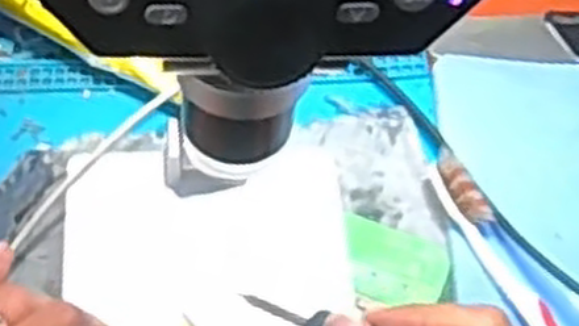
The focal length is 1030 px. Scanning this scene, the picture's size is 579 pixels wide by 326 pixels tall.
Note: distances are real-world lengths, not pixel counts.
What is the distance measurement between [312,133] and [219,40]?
0.261m

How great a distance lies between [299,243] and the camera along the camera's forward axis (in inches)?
17.62

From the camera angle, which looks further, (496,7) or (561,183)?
(496,7)

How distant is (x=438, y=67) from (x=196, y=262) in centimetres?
15.6

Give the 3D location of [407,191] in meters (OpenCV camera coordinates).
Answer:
(0.053, 0.013, 0.475)

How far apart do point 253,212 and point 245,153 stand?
0.493 feet

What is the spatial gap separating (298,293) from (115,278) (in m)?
0.077

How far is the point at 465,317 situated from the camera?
0.355 meters

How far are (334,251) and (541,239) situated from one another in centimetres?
9.5

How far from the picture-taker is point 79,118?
0.481 meters

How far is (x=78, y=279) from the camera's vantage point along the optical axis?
431 mm

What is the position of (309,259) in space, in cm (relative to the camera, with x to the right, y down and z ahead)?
(0.8, 4.1, 44.4)

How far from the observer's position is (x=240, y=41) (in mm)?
226

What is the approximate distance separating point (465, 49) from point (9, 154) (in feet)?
0.739

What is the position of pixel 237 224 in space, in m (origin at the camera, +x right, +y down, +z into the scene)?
(-0.023, 0.027, 0.452)

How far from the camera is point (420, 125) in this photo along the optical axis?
1.606ft

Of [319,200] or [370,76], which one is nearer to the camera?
[319,200]

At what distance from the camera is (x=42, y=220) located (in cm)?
44.7

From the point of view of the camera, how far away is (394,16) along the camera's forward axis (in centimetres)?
24.1

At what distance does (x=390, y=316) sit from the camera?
36.7 centimetres
